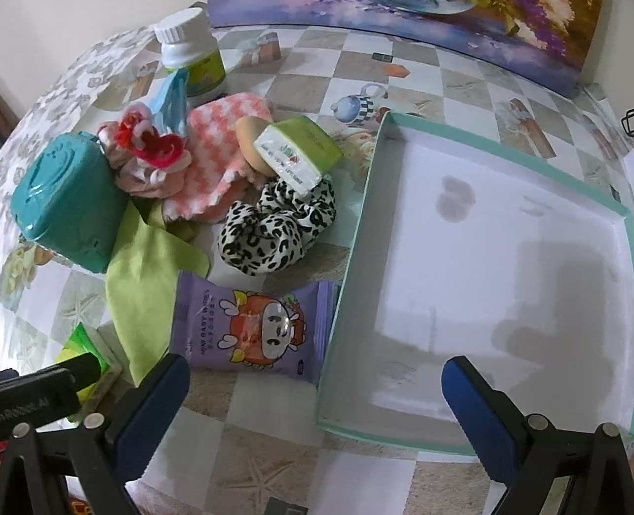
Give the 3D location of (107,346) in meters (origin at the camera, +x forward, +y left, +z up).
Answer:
(0.183, 0.159, -0.066)

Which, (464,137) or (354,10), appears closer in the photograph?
(464,137)

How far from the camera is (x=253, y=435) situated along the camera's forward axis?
16.2 centimetres

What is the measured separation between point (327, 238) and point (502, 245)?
0.459 ft

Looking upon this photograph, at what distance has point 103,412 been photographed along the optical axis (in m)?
0.164

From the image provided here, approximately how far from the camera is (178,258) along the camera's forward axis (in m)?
0.196

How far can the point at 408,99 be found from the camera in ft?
0.909

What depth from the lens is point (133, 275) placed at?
0.658 ft

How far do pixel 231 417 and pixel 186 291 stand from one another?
0.285 feet

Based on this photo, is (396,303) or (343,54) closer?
(396,303)

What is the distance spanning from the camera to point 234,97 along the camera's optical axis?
231 mm

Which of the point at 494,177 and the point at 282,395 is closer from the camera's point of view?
the point at 282,395

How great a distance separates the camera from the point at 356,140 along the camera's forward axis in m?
0.253

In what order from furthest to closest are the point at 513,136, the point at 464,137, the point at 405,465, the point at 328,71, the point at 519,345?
the point at 328,71 → the point at 513,136 → the point at 464,137 → the point at 519,345 → the point at 405,465

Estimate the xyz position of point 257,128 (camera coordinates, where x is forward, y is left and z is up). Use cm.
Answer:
(19.9, 4.2, 9.2)

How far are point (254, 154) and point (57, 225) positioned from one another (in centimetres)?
14.6

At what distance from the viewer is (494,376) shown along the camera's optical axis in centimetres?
17.0

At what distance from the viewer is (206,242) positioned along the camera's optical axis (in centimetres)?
21.7

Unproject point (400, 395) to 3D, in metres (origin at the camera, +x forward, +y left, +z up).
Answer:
(0.170, -0.052, -0.085)

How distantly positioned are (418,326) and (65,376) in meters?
0.203

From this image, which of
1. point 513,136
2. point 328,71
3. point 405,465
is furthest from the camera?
point 328,71

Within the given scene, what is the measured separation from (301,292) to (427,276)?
87 mm

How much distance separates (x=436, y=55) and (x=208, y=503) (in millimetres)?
522
